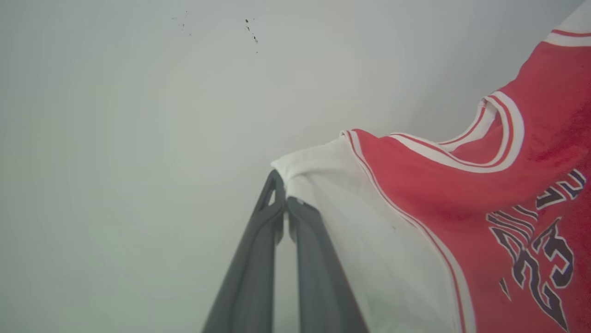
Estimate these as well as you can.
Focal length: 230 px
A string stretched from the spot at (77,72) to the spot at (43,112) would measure 7.0 cm.
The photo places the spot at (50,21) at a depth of 27.3 cm.
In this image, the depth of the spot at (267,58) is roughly 35.5 cm.
